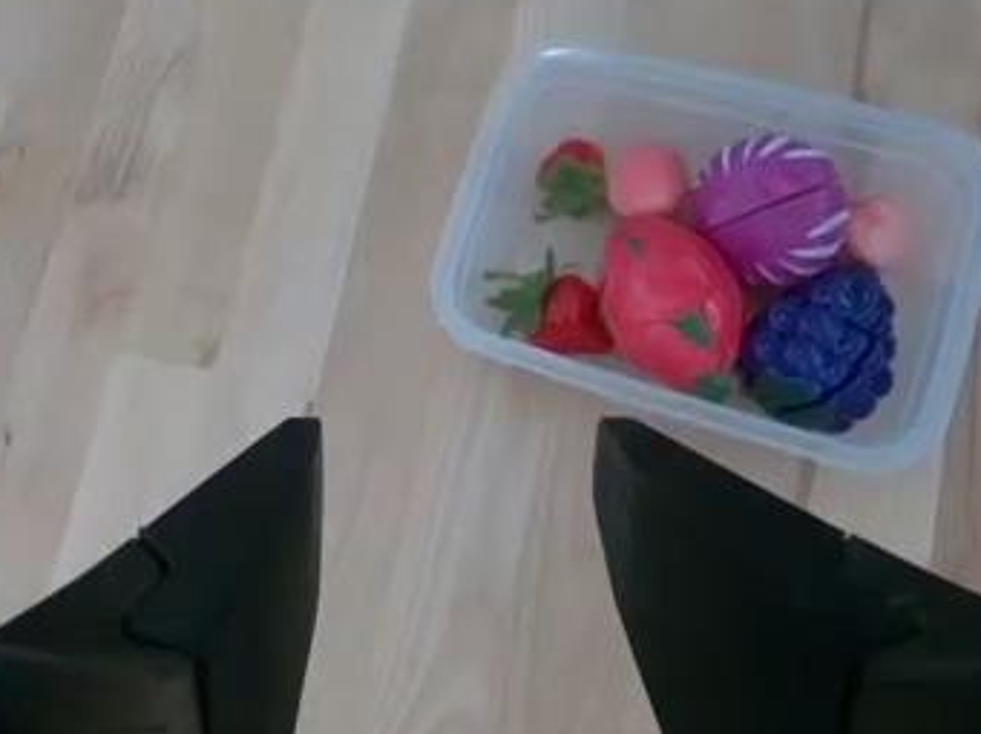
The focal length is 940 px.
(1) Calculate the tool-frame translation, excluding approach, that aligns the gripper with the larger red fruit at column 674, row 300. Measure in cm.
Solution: 8.8cm right, 5.0cm down.
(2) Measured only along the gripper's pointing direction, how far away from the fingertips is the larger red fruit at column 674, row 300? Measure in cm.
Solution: 19.9cm.
